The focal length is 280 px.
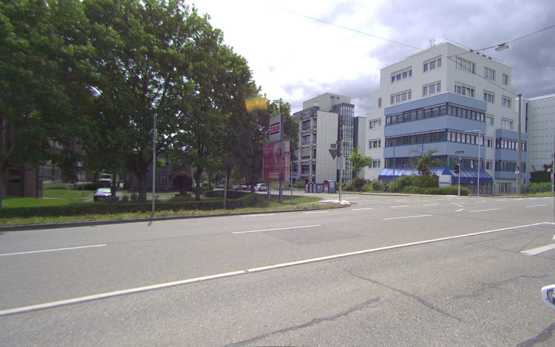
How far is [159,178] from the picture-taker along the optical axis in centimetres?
4805

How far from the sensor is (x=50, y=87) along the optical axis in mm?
12019

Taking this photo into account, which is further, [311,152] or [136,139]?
[311,152]

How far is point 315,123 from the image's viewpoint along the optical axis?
67.6 m

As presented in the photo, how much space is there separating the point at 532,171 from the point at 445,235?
7493 centimetres

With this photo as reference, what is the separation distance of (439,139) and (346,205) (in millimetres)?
32944

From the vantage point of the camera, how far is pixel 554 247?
6244mm

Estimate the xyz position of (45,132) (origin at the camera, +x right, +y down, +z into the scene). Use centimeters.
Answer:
(-1068, -188, 1299)

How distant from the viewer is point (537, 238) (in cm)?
710

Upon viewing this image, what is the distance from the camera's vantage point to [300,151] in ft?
236

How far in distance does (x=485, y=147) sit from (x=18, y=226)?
5824cm

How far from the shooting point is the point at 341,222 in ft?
30.7

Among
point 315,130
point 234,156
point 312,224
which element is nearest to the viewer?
point 312,224

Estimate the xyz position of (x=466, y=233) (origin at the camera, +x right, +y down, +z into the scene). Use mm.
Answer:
(5012, 1487, 7652)

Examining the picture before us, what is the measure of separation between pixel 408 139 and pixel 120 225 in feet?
153

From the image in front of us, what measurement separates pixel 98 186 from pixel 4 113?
125 feet

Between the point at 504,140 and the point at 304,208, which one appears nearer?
the point at 304,208

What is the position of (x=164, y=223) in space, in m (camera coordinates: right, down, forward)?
(-3.62, 1.45, 8.96)

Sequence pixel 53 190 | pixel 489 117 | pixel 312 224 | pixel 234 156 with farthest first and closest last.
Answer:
pixel 489 117 > pixel 53 190 > pixel 234 156 > pixel 312 224

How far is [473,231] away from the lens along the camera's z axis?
26.1 feet

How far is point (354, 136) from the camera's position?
74.1 metres

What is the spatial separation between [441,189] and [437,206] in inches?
770

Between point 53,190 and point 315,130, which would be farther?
point 315,130
